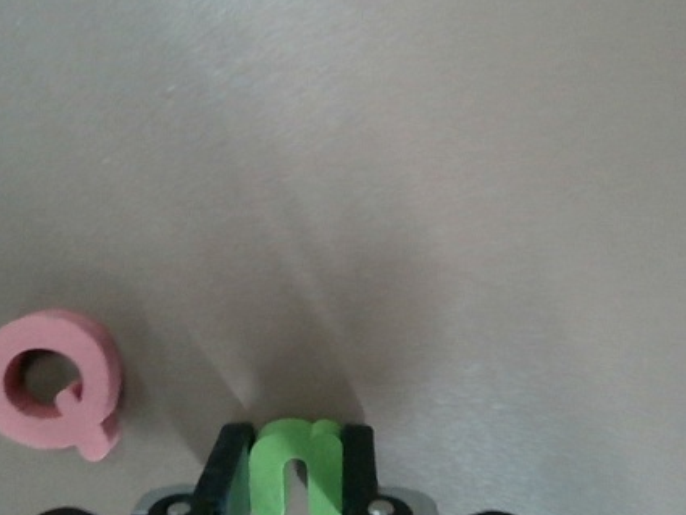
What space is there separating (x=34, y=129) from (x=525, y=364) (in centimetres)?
13.4

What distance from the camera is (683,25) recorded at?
150 millimetres

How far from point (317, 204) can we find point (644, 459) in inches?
4.30

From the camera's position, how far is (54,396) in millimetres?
156

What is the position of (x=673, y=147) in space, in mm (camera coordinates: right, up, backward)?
(82, 27, -154)

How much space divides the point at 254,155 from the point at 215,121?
0.48 inches

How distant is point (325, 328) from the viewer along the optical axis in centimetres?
15.7

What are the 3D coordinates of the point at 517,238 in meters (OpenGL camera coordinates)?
(0.043, 0.005, -0.156)

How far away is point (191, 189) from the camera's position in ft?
0.495

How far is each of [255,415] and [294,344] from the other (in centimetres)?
2.1

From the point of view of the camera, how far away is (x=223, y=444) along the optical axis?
0.151m

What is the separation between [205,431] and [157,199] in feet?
0.197

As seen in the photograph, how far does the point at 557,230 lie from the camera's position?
0.512ft

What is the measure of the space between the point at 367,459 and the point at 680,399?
3.36 inches

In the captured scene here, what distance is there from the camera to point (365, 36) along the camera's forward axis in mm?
147

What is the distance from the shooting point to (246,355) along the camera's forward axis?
15.7 cm

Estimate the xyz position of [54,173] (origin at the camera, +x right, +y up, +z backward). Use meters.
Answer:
(-0.070, 0.020, -0.149)

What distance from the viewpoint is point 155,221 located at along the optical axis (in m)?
0.151
